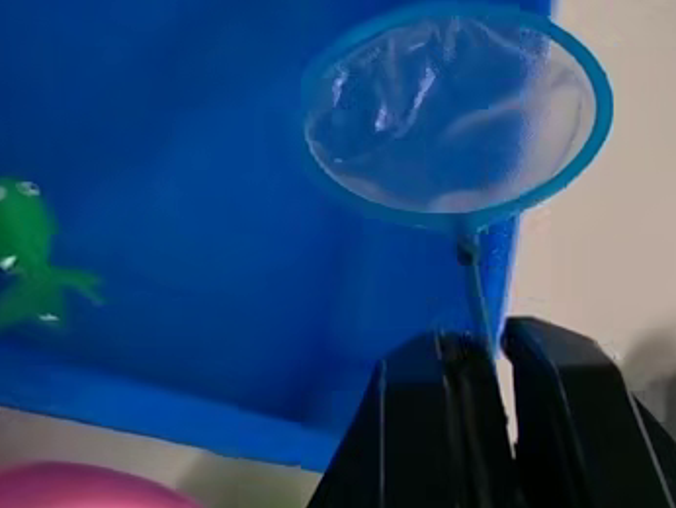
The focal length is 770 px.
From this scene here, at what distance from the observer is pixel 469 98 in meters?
0.19

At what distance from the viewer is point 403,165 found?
18.8 cm

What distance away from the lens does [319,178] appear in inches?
7.53

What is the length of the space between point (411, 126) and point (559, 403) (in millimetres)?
134

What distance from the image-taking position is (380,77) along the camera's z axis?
0.20 meters

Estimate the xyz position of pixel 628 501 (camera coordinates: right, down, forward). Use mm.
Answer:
(23, 20, 57)

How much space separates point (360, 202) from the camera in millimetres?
186

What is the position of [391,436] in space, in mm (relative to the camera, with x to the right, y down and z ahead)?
(5, 16, 67)

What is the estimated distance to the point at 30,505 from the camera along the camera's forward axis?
13.2 centimetres

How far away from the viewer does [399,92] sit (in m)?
0.20

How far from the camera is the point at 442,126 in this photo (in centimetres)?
19.1

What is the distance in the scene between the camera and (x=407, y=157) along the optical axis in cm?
18.9

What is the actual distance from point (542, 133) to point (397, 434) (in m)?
0.13

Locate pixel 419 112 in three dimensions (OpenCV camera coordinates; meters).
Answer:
(0.021, -0.035, 0.194)
